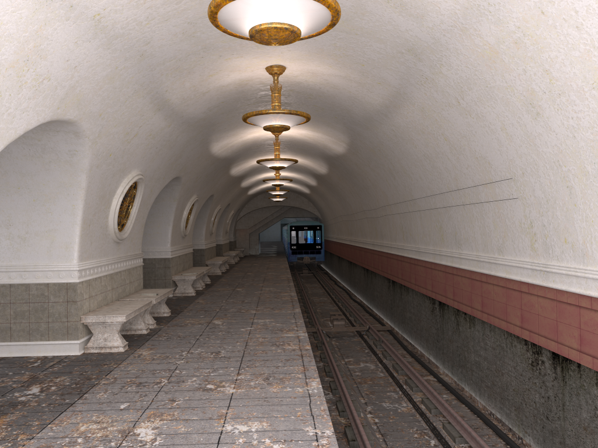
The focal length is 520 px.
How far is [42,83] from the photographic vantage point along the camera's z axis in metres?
4.64

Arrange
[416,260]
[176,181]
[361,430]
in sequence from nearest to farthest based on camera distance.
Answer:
[361,430] → [416,260] → [176,181]

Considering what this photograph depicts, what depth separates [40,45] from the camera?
13.9ft

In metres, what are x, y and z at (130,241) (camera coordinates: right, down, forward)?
(-3.07, 0.31, 9.44)

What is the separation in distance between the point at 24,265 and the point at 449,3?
6.08 m

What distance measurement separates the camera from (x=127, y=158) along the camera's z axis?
7.81m

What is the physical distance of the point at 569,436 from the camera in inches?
211

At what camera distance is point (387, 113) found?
26.9 feet

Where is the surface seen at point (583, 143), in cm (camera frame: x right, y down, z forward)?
(244, -69, 445)

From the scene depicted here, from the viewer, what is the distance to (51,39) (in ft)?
14.1

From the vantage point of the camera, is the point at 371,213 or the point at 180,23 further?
the point at 371,213

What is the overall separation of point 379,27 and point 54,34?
127 inches

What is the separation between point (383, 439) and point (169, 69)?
5.47 meters

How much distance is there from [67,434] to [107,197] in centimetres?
425

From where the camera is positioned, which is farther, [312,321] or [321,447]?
[312,321]

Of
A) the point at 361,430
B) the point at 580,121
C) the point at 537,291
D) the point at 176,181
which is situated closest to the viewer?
the point at 580,121

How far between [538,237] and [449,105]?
1.89 metres

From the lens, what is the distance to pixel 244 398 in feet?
16.5

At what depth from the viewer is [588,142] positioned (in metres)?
4.36

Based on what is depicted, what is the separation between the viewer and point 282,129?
752 centimetres

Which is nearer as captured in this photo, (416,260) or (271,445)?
(271,445)

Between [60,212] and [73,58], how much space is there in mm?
2783

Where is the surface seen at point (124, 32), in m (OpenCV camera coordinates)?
(-1.68, -1.84, 4.98)
